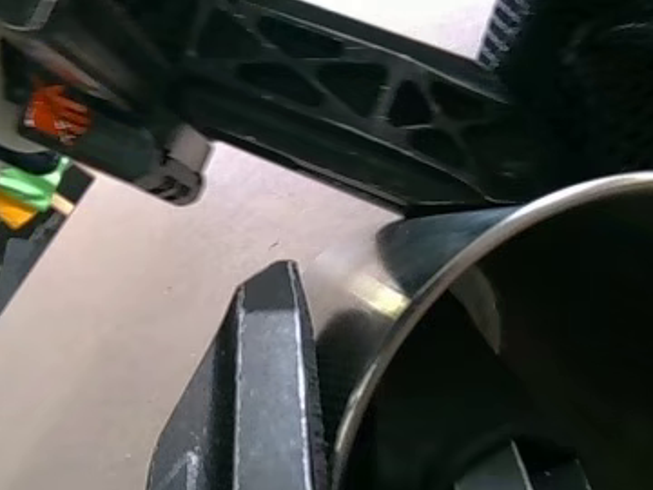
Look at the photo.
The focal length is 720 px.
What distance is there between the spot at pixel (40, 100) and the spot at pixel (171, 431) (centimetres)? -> 7.9 centimetres
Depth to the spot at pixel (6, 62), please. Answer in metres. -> 0.123 metres
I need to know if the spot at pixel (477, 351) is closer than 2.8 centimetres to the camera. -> No
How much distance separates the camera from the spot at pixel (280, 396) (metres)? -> 0.063 metres
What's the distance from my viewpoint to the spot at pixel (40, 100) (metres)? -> 0.124 metres
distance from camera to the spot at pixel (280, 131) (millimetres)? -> 118 millimetres
